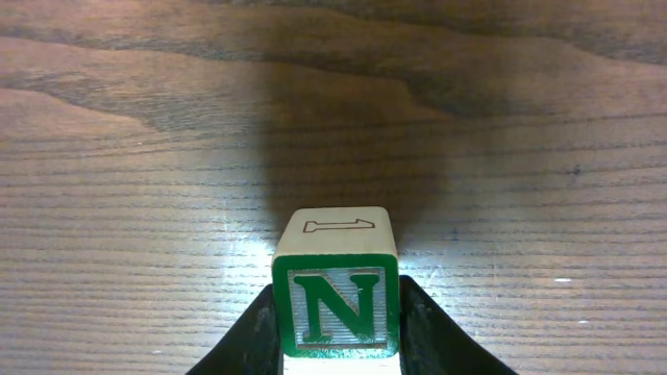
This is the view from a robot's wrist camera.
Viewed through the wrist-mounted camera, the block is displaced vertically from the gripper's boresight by 2.1 centimetres up.
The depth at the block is 7.9 centimetres.
